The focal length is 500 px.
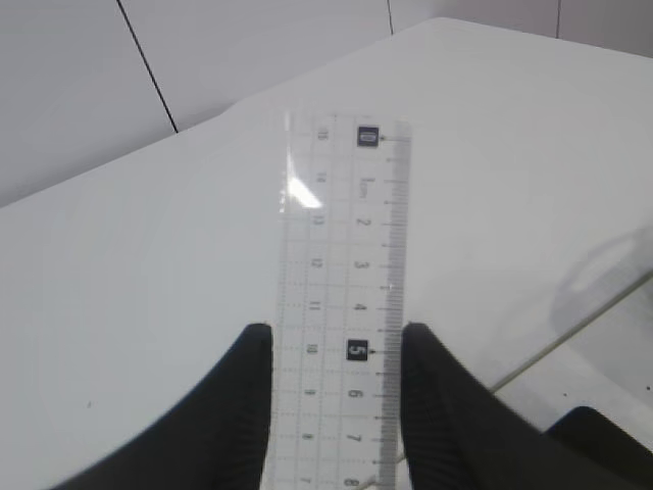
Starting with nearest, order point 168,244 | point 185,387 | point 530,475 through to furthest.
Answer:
point 530,475 → point 185,387 → point 168,244

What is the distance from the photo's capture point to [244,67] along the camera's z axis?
75.9 centimetres

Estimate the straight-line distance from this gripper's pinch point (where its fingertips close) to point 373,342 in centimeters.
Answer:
1.0

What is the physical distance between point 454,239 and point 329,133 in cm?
33.0

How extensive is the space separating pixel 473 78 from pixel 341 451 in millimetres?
624

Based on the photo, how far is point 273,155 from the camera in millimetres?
612

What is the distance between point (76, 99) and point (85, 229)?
20.5cm

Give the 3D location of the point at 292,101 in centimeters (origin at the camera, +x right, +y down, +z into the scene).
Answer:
(-5.1, -18.3, 73.0)

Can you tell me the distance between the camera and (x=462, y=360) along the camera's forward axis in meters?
0.334

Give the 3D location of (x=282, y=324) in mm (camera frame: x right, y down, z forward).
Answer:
(-11, 23, 119)

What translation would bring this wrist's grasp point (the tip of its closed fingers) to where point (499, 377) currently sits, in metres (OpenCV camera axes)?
(0.106, 0.063, 0.198)

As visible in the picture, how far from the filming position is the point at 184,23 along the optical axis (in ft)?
2.259

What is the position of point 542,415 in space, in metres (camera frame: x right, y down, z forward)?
(0.125, 0.109, 0.294)

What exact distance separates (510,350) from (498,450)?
0.930 ft

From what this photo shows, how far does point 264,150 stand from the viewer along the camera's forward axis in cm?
62.6

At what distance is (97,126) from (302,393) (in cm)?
67.7

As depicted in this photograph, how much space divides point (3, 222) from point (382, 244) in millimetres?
647

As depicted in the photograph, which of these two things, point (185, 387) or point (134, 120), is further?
point (134, 120)

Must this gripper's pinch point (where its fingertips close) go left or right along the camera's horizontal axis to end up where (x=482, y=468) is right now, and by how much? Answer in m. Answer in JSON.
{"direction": "right", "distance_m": 0.018}

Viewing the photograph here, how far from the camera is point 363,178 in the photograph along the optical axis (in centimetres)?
11.6

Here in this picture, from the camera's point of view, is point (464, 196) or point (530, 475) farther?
point (464, 196)

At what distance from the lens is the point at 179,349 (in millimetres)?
395

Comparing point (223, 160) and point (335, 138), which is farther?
point (223, 160)

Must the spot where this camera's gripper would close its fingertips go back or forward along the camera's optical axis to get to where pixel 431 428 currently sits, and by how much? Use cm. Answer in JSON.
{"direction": "back", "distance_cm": 2.8}

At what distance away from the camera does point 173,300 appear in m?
0.441

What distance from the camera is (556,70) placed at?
627 mm

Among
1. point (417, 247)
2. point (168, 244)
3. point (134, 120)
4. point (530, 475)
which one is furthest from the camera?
point (134, 120)
